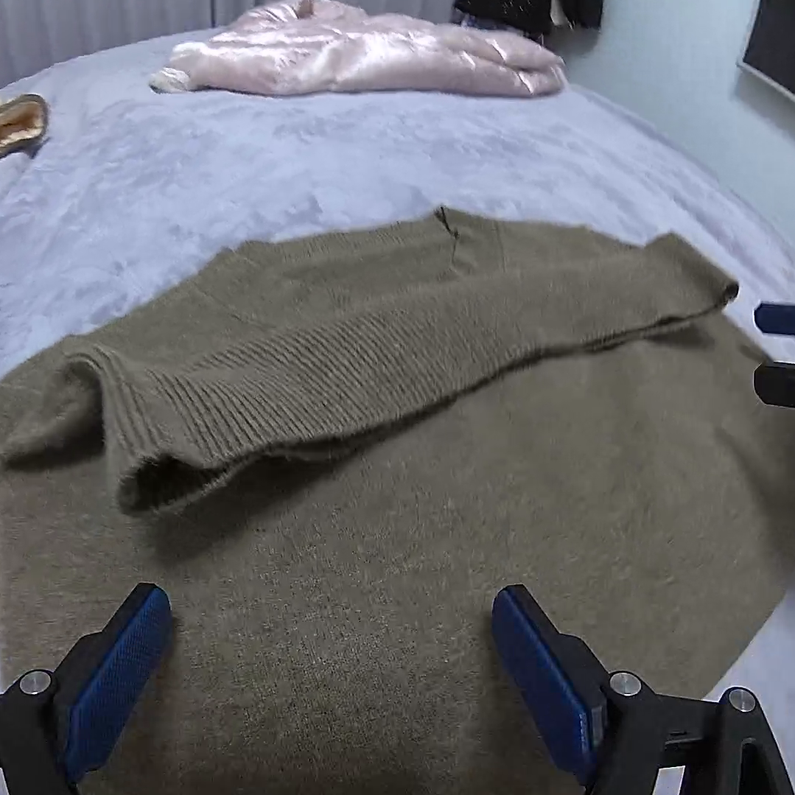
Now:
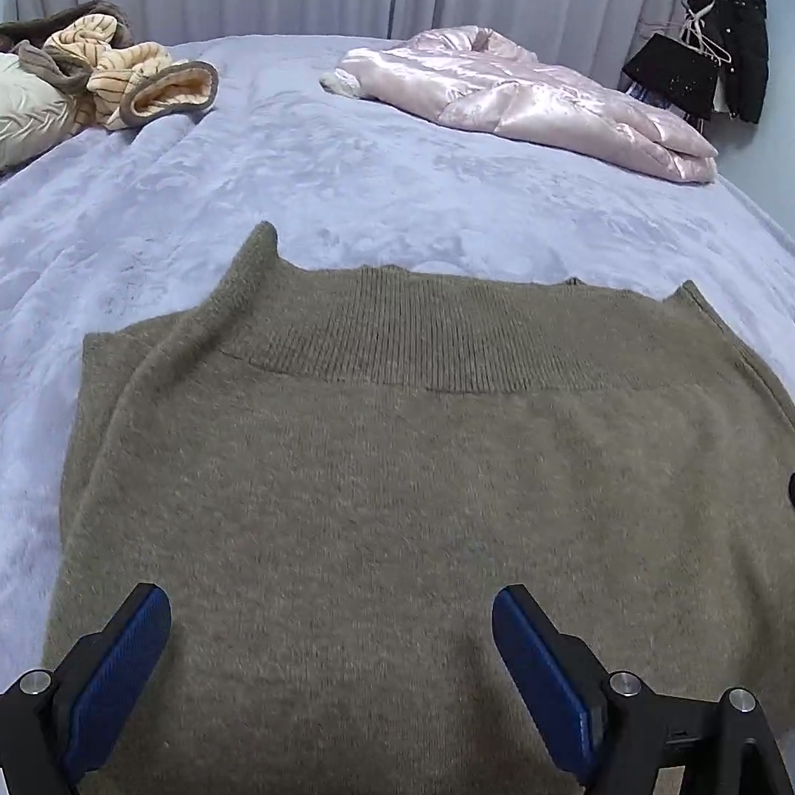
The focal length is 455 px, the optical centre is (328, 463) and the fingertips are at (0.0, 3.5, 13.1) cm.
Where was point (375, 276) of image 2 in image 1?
[238, 260]
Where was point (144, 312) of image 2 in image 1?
[13, 359]
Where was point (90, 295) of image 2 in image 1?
out of view
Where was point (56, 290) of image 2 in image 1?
out of view
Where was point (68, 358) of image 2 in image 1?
out of view
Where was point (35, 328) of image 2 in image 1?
out of view
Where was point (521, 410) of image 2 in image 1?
[436, 369]
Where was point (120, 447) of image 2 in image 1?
[23, 497]
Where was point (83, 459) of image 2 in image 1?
out of view
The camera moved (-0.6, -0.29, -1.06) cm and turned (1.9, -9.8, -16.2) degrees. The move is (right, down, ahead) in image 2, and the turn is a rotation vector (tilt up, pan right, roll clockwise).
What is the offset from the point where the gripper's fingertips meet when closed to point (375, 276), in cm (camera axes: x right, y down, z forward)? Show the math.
In image 1: (238, 260)
Lens distortion: too large to triangulate
Estimated depth ≈ 23.8 cm
Right of the camera ≈ 2.6 cm
Down from the camera ≈ -10.4 cm
Offset = (right, down, depth) - fingertips = (2.6, -10.4, 23.8) - (0.0, 3.5, 13.1) = (2.6, -13.9, 10.7) cm
Between the fingers? no
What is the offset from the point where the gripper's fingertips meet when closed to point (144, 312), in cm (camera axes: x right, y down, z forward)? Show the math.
In image 1: (13, 359)
Lens distortion: too large to triangulate
Estimated depth ≈ 22.4 cm
Right of the camera ≈ -10.1 cm
Down from the camera ≈ -8.2 cm
Offset = (right, down, depth) - fingertips = (-10.1, -8.2, 22.4) - (0.0, 3.5, 13.1) = (-10.1, -11.7, 9.3) cm
Between the fingers? no
